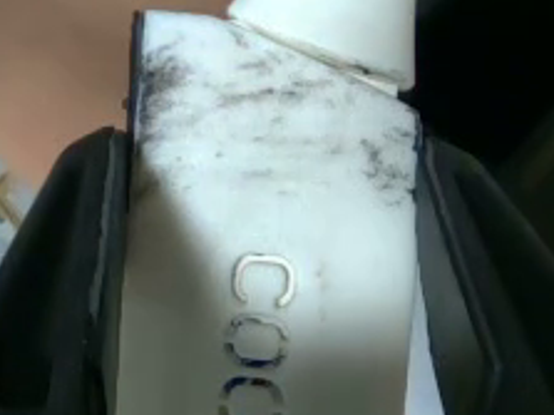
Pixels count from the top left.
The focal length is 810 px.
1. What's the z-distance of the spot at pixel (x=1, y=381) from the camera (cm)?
That's 8.4 cm.
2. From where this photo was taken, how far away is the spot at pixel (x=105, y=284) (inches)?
Estimated at 3.9 in.
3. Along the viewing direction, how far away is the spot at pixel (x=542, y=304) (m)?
0.099 m, roughly.
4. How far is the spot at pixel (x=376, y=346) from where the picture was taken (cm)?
That's 12.2 cm.
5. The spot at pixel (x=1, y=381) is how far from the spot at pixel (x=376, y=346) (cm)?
roughly 5.8 cm
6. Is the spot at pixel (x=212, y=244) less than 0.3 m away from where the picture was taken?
yep
